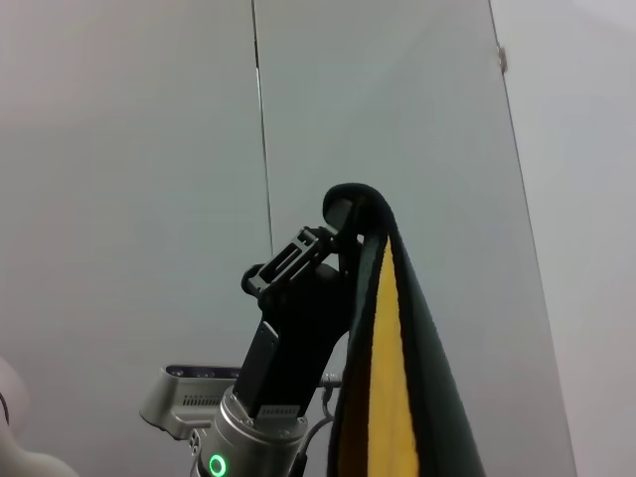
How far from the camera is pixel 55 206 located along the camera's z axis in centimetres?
71.5

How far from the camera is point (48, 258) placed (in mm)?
694

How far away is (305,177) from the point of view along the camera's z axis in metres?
0.805

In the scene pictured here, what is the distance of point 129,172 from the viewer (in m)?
0.749

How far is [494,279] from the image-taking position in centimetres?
82.5

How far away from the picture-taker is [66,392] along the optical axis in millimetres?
658

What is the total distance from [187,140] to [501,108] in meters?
0.468

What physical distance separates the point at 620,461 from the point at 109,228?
0.673 metres

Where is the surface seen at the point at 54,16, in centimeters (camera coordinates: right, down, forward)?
(-35.2, -29.1, 79.0)

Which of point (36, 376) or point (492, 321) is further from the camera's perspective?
point (492, 321)

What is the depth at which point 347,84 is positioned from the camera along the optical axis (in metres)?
0.863

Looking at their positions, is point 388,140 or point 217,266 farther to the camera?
point 388,140

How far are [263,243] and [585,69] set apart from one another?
0.460 m

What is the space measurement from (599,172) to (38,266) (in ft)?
2.208

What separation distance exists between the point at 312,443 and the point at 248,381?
0.344 meters

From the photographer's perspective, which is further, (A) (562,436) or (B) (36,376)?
(A) (562,436)

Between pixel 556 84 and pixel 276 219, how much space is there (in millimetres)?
416

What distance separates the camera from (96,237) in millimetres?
715

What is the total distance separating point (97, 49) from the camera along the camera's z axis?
79.0cm

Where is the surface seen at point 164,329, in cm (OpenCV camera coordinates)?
(-18.6, 10.4, 70.2)

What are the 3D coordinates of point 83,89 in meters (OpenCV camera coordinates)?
(-0.304, -0.190, 0.768)
